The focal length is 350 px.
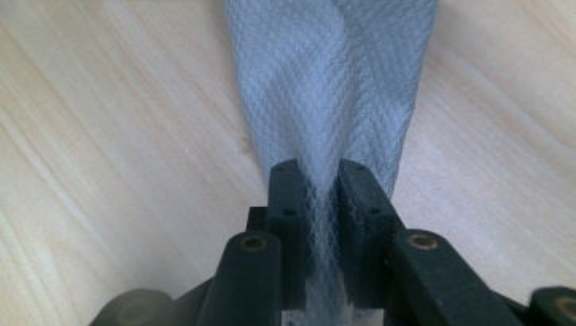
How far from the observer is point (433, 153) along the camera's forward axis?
0.399ft

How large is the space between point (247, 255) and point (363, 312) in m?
0.05

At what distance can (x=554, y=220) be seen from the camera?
113 millimetres

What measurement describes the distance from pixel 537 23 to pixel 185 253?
15.3cm

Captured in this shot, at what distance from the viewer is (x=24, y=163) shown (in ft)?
0.46

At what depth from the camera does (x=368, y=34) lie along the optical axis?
10.1 centimetres

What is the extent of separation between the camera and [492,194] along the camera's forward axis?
0.12m

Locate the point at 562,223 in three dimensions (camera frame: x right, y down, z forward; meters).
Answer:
(0.090, 0.020, 0.113)

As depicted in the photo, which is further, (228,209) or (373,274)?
(228,209)

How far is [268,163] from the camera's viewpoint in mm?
109

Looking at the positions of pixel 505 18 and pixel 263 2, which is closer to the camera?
pixel 263 2

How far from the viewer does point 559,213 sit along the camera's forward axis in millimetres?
113

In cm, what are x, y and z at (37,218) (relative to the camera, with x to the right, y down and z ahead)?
(-9.8, 2.2, 13.4)

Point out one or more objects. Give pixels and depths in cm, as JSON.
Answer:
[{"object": "quilted cloth", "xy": [339, 64], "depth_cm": 9.7}]

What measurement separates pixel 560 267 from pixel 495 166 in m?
0.04

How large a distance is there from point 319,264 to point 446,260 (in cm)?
3.6

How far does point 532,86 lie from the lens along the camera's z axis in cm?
12.2

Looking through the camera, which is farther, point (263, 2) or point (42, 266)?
point (42, 266)
